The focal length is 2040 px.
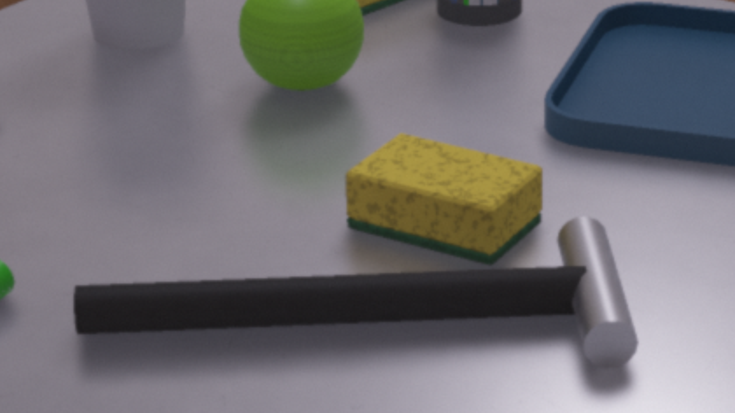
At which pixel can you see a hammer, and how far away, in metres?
(387, 298), 1.018 metres

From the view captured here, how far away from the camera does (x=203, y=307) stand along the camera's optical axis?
1016 millimetres

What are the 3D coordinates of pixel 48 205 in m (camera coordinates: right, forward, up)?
(-0.181, 1.162, 0.000)

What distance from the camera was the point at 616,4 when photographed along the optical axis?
141.8 centimetres

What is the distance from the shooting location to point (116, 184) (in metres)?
1.184

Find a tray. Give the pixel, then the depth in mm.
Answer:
(732, 90), 1276 mm

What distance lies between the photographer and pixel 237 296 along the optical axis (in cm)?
101.7

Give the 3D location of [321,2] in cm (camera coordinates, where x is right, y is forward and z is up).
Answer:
(-2.8, 125.8, 12.5)

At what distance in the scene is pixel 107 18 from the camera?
4.447 ft

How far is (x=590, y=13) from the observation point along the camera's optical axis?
1.405 metres

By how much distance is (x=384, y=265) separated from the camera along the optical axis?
1089 mm

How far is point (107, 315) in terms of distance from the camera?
101.6 cm
